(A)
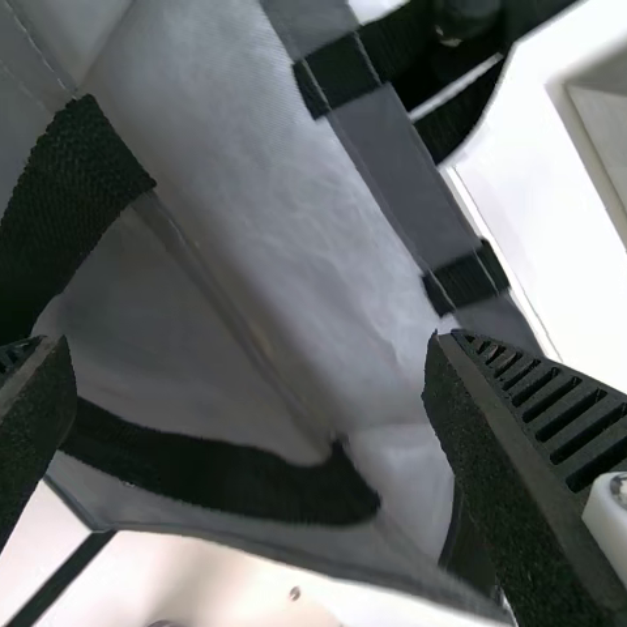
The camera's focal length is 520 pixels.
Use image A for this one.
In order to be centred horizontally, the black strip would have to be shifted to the left.
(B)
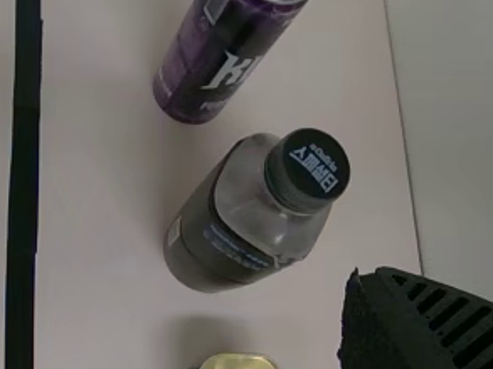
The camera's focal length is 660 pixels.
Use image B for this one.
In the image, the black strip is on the left.
